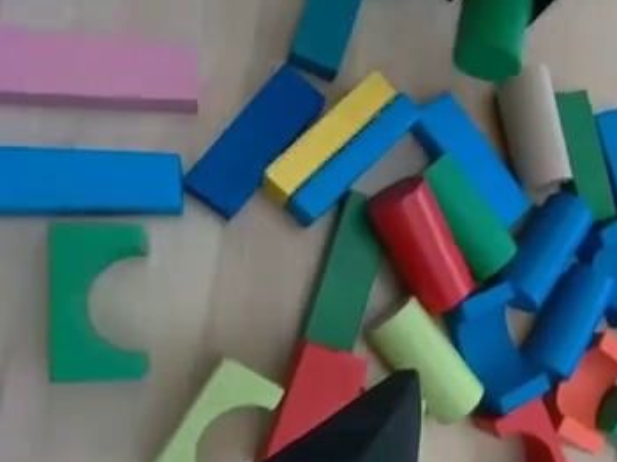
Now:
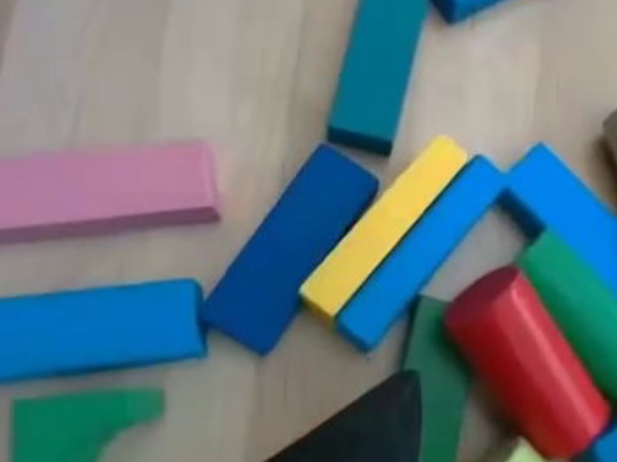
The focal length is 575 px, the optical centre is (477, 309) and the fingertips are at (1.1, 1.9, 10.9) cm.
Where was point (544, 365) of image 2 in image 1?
[435, 250]
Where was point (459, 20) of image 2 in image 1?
out of view
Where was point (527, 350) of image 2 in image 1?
[425, 238]
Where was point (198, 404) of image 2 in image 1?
[176, 247]
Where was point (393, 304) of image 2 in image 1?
[332, 192]
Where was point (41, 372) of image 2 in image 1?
[59, 208]
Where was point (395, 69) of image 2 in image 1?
[345, 14]
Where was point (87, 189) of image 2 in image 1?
[98, 70]
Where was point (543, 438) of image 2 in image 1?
[428, 297]
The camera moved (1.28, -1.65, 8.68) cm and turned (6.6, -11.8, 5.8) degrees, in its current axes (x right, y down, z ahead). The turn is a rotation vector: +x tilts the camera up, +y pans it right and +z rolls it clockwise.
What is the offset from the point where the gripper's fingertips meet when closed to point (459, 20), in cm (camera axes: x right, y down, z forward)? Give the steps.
Match in image 1: out of view, so can't triangulate
Depth ≈ 22.5 cm
Right of the camera = (x - centre x) * depth / focal length = (459 - 477) * 22.5 / 575 = -0.7 cm
Down from the camera = (y - centre y) * depth / focal length = (20 - 309) * 22.5 / 575 = -11.3 cm
From the fingertips = (right, down, depth) - fingertips = (-0.7, -11.3, 22.5) - (1.1, 1.9, 10.9) = (-1.8, -13.2, 11.6) cm
Is that point where the fingertips would close? no
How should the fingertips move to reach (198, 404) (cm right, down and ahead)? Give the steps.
Match in image 1: (176, 247)
Lens distortion: small
Without the rotation = (176, 247) rotated by (-6.6, 11.8, -5.8) degrees = (313, 338)
Shift in x = 313 - 198 = 115 px
Pixels from centre = 313 - 477 = -164 px
Depth = (focal length * move right - pixels from centre * move ahead) / shift = (575 * 1.28 - (-164) * 8.68) / 115 = (736 - (-1423.52)) / 115 = 2159.52 / 115 = 18.8 cm
Right of the camera = (x - centre x) * depth / focal length = (198 - 477) * 18.8 / 575 = -9.1 cm
Down from the camera = (y - centre y) * depth / focal length = (404 - 309) * 18.8 / 575 = 3.1 cm
From the fingertips = (right, down, depth) - fingertips = (-9.1, 3.1, 18.8) - (1.1, 1.9, 10.9) = (-10.2, 1.2, 7.9) cm
Is that point where the fingertips would close? no
